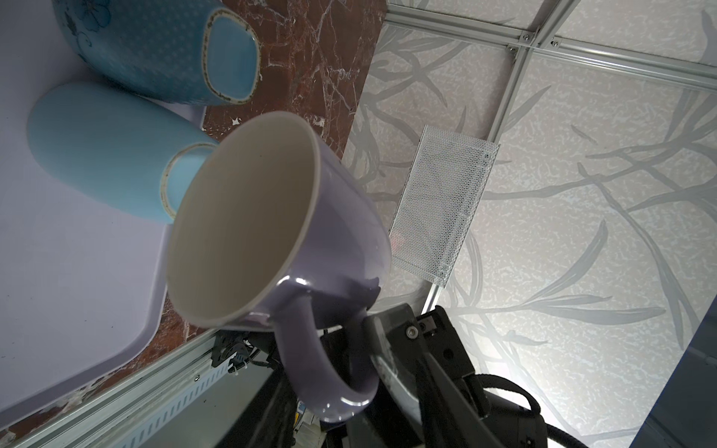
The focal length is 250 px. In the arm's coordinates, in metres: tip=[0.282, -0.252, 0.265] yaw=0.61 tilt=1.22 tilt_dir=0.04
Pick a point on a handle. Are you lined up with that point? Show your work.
Handle: at (334, 400)
Going straight down, the gripper lands at: (355, 368)
Offset right in the image ≈ -0.010 m
Offset up in the image ≈ 0.015 m (measured parallel to the ground, though from here the point appears below the landing spot)
Image right, in the arm's axes = (cos(yaw), sin(yaw)) = (cos(0.61), sin(0.61)) = (0.820, 0.573)
Image up, in the arm's axes = (-sin(yaw), cos(yaw)) = (-0.573, 0.820)
Move = offset right × image right + offset up × image up = -0.010 × (0.820, 0.573) + 0.015 × (-0.573, 0.820) = (-0.017, 0.007) m
Goal = tip + move = (0.282, -0.252) + (-0.017, 0.007) = (0.265, -0.245) m
Distance to move = √((-0.017)² + 0.007²) = 0.018 m
Lined up (within 0.02 m)? 0.018 < 0.02, so yes
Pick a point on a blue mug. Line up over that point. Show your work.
Blue mug: at (177, 50)
Going straight down, the gripper lands at: (355, 368)
Offset right in the image ≈ 0.101 m (measured parallel to the ground, though from here the point appears left of the landing spot)
Offset up in the image ≈ 0.032 m
Image right, in the arm's axes = (cos(yaw), sin(yaw)) = (cos(0.61), sin(0.61)) = (0.820, 0.573)
Image up, in the arm's axes = (-sin(yaw), cos(yaw)) = (-0.573, 0.820)
Move = offset right × image right + offset up × image up = 0.101 × (0.820, 0.573) + 0.032 × (-0.573, 0.820) = (0.064, 0.084) m
Goal = tip + move = (0.282, -0.252) + (0.064, 0.084) = (0.346, -0.168) m
Distance to move = √(0.064² + 0.084²) = 0.106 m
Lined up already (within 0.02 m)? 0.106 ≥ 0.02, so no
